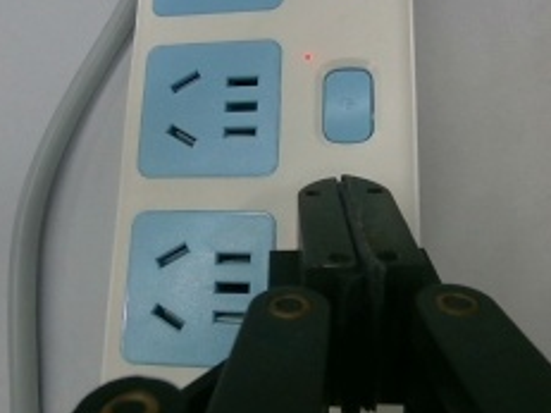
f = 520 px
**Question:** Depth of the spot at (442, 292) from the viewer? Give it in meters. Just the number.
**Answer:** 0.073

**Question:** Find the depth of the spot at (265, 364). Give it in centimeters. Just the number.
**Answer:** 6.2

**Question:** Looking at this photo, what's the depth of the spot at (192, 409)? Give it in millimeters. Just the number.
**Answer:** 62

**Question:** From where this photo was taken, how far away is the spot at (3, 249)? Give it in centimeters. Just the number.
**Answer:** 16.2

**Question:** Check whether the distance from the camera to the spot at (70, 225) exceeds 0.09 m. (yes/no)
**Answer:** yes

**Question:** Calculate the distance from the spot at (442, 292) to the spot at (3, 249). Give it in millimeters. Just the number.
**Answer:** 139

